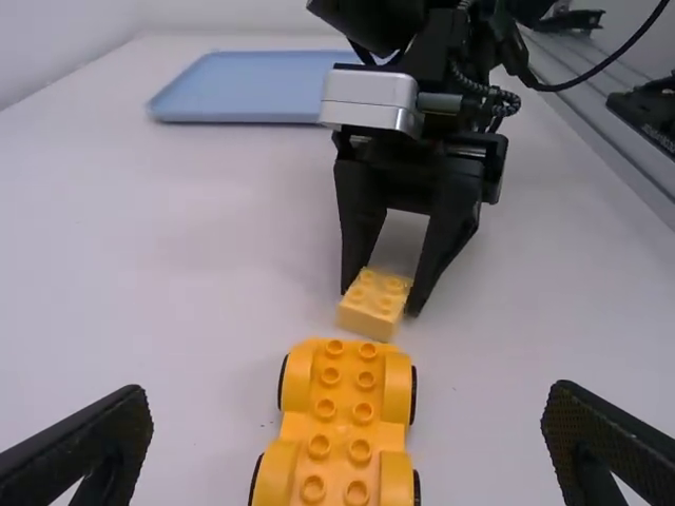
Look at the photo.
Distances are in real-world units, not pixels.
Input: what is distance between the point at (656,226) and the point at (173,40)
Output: 0.805 meters
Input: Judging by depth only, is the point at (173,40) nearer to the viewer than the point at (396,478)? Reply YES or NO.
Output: NO
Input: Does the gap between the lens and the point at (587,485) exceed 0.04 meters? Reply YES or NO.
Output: YES
